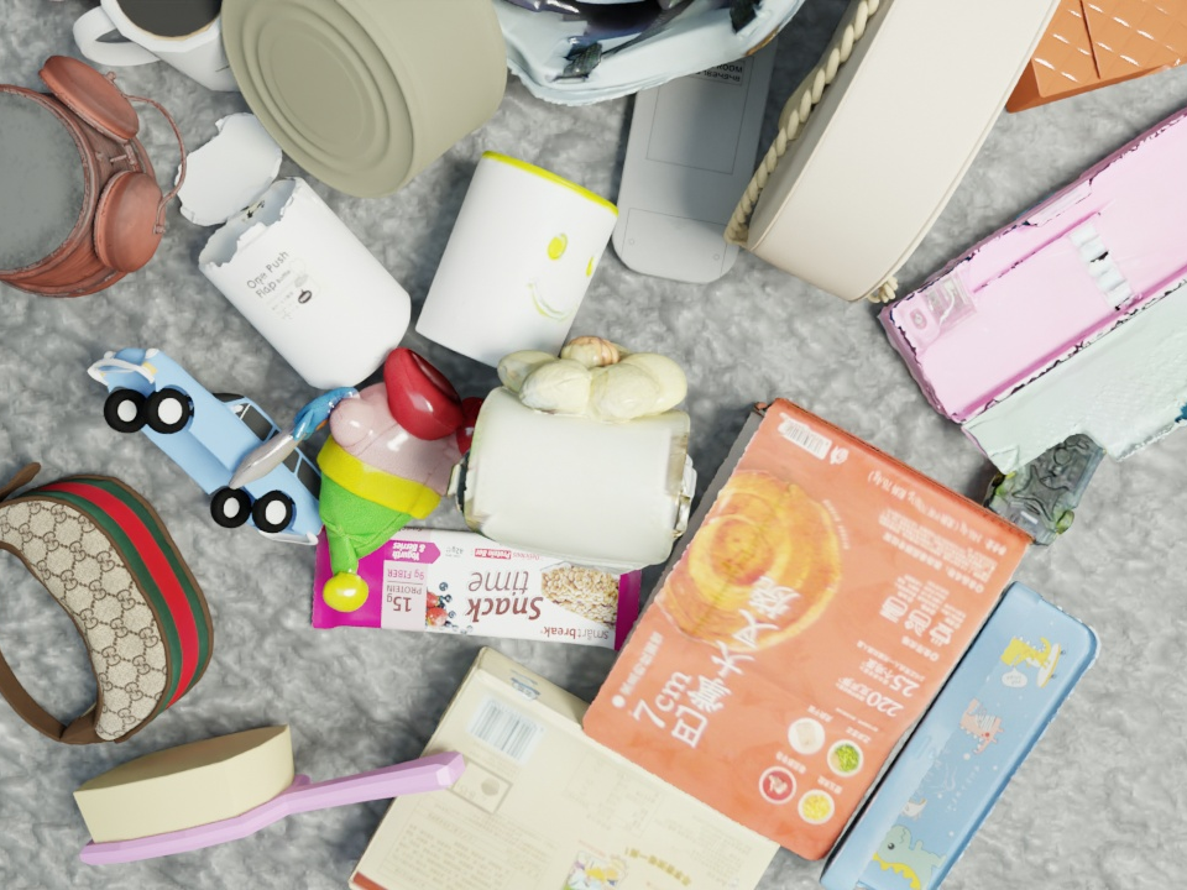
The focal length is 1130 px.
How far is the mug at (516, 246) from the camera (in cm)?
63.2
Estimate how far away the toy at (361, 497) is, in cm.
62.8
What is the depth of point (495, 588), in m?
0.674
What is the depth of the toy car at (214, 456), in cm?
63.0
